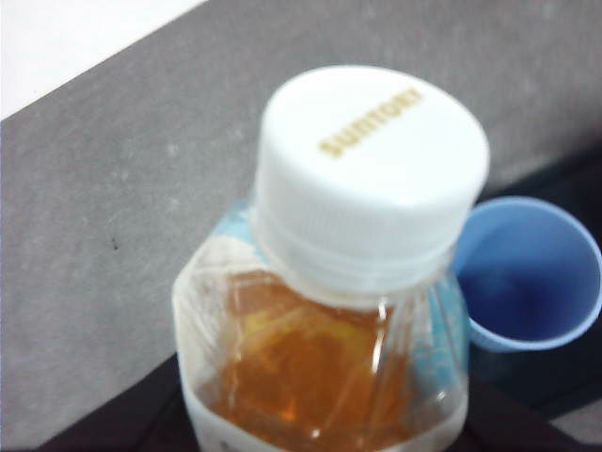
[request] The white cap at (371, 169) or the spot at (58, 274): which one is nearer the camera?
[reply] The white cap at (371, 169) is closer.
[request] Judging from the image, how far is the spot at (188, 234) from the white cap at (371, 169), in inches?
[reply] roughly 7.7 in
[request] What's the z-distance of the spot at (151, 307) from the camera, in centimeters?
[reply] 41.8 cm from the camera.
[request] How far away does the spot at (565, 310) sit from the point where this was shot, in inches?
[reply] Roughly 9.9 in.
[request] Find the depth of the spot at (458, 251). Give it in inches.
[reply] Depth: 11.4 in.
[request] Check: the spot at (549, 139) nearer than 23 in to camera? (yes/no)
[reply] Yes
